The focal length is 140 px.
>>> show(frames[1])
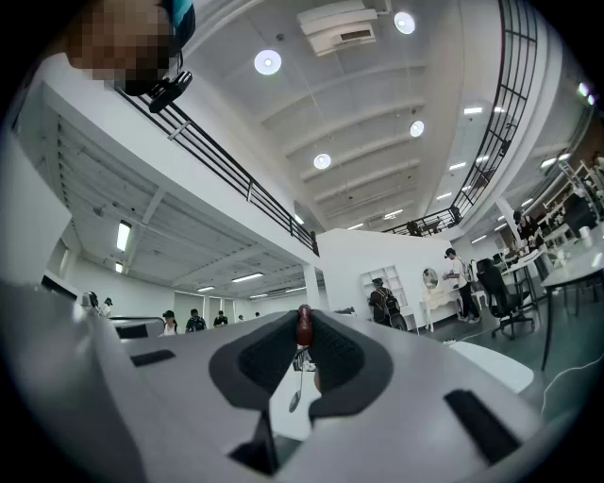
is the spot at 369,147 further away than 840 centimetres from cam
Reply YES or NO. NO
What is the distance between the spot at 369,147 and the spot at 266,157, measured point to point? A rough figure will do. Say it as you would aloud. four hundred twenty-two centimetres
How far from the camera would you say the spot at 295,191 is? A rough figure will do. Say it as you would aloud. five hundred thirteen centimetres
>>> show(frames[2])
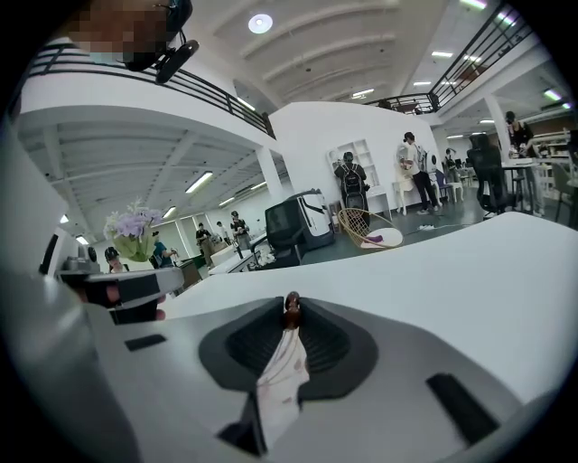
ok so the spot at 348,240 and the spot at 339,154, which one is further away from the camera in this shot the spot at 339,154
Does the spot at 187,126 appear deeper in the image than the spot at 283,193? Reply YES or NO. NO
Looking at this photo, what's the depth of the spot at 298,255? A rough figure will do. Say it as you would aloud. one hundred twenty-six centimetres
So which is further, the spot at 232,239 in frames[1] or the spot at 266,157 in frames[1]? the spot at 266,157 in frames[1]
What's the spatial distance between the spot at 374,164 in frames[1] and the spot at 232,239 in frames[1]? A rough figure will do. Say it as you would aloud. six hundred seventy-five centimetres
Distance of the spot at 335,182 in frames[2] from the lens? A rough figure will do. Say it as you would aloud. three hundred twenty-nine centimetres
